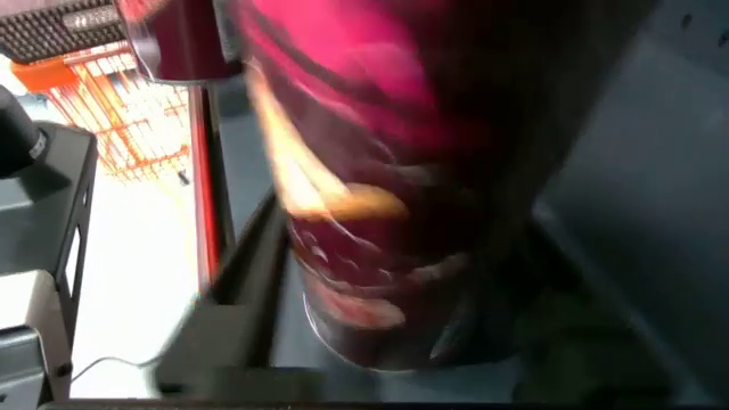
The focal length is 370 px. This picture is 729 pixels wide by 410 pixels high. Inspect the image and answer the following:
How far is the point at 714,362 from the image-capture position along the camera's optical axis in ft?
0.48

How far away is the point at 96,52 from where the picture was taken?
2.003 feet

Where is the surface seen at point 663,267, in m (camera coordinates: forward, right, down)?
(0.169, 0.138, 0.030)

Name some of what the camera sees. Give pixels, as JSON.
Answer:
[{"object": "can", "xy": [387, 216]}, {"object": "orange wire cart", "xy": [125, 108]}]

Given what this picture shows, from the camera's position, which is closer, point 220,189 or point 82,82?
point 220,189

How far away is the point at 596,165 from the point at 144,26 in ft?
0.81

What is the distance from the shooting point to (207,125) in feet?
0.77

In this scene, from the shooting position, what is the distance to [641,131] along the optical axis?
0.20m

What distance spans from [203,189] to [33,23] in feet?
1.92

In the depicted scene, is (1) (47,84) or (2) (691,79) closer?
(2) (691,79)

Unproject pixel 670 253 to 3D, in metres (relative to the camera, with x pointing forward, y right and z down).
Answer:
(0.171, 0.143, 0.024)

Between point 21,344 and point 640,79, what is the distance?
46.1cm

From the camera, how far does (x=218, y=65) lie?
0.21 m

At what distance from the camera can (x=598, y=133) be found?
0.21m

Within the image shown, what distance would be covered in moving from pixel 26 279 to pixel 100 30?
1.514 feet

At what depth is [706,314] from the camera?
156 mm

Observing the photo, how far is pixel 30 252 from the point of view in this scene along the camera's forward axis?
0.33m

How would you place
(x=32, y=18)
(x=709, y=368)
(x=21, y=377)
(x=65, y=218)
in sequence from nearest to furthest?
(x=709, y=368)
(x=21, y=377)
(x=65, y=218)
(x=32, y=18)
